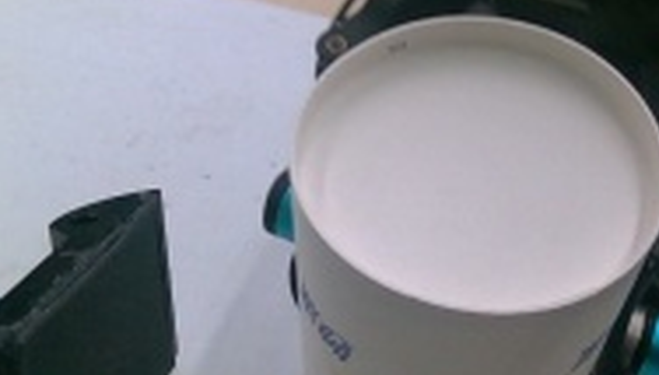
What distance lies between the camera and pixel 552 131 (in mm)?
113

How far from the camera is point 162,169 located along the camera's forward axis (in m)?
0.369

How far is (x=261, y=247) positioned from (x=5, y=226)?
10.5 cm

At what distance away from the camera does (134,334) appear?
9.5cm

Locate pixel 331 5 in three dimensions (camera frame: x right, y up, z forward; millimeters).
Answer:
(3, 128, 545)

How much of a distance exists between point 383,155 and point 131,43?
37.8 cm

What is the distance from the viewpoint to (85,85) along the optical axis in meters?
0.419

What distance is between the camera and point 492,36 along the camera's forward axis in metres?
0.122

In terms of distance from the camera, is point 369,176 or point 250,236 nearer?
point 369,176

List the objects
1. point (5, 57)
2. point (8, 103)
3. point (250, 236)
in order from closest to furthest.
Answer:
point (250, 236), point (8, 103), point (5, 57)

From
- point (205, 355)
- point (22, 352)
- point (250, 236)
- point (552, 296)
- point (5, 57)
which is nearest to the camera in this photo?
point (22, 352)

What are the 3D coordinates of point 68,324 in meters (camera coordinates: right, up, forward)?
(-0.026, -0.014, 0.079)

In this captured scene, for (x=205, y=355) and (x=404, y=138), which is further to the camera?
(x=205, y=355)

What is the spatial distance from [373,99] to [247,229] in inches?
9.11

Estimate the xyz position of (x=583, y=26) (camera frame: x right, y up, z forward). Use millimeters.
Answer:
(60, 38, 178)

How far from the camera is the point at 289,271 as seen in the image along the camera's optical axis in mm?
294

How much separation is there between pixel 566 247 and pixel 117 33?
0.411 m

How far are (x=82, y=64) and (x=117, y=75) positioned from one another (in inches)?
0.84

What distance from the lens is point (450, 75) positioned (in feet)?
0.393

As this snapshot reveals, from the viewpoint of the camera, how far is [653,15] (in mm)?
172

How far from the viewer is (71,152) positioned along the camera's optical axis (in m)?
0.372

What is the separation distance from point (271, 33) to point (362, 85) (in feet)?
1.261

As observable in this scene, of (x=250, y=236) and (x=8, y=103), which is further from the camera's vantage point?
(x=8, y=103)
